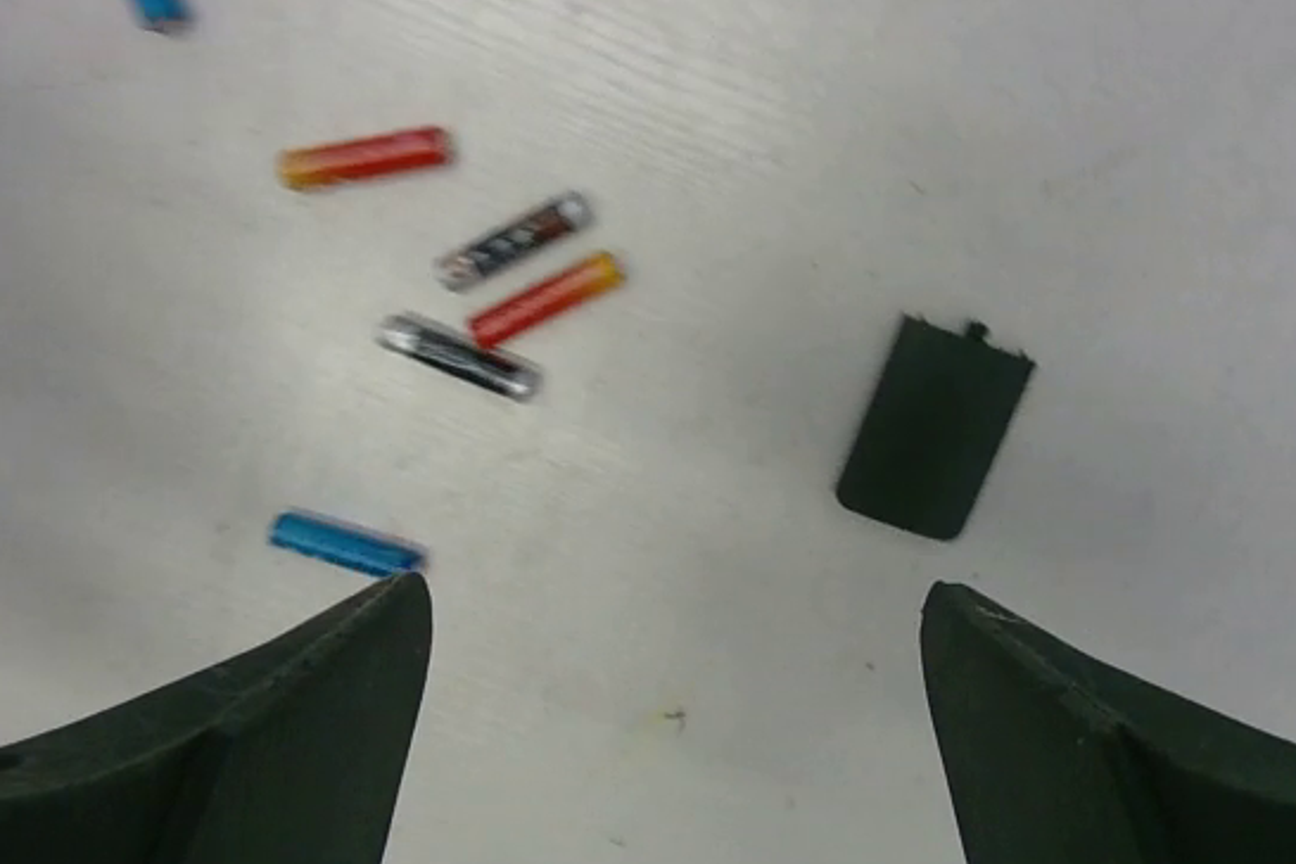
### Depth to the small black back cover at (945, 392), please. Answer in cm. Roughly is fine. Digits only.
25

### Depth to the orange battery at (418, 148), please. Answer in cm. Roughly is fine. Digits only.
24

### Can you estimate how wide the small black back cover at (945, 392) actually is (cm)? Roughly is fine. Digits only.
4

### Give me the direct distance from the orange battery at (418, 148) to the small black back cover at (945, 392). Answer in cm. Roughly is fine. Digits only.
15

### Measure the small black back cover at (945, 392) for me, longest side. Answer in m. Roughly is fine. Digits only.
0.06

